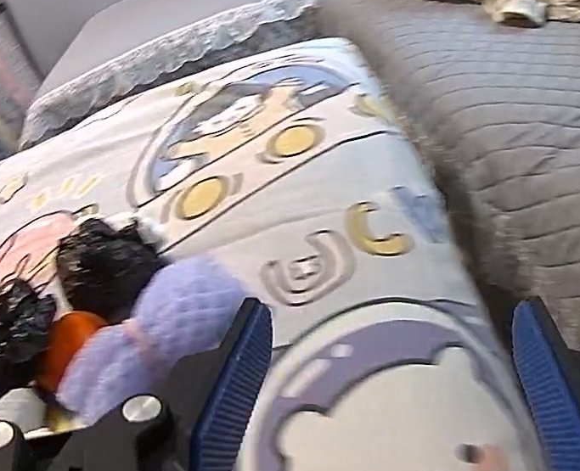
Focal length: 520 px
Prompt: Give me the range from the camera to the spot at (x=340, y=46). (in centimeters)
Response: approx. 60.9 cm

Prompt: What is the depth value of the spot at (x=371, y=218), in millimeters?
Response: approx. 344 mm

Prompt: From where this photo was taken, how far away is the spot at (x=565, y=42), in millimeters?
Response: approx. 661 mm

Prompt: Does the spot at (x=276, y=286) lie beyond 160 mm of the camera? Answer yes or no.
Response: yes

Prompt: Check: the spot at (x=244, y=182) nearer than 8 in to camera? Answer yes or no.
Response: no

